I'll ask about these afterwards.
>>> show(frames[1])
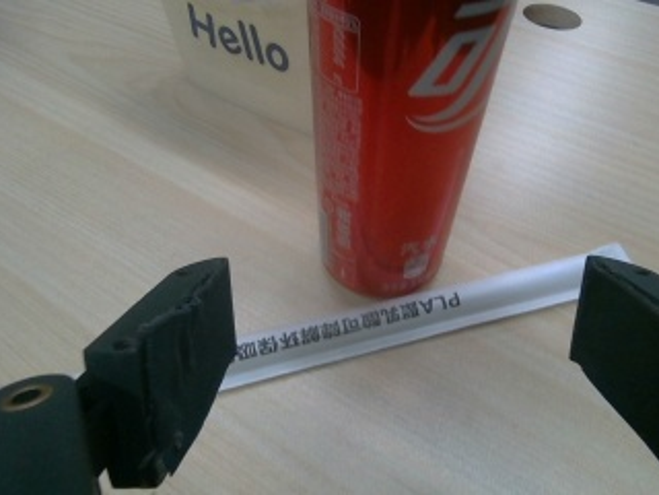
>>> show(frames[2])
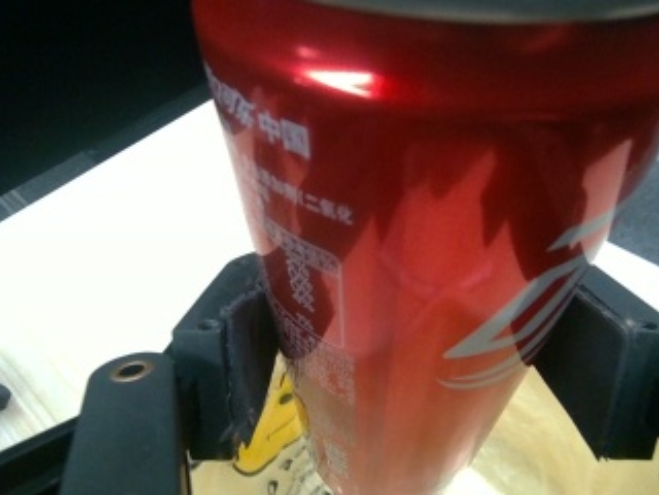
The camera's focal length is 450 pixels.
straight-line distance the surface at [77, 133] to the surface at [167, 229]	0.792 m.
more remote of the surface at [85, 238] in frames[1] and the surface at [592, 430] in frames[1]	The surface at [85, 238] in frames[1].
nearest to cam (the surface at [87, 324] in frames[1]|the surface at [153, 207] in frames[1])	The surface at [87, 324] in frames[1].
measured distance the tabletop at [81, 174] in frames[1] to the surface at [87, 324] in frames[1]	0.097 m.
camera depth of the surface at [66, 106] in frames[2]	0.994 m.
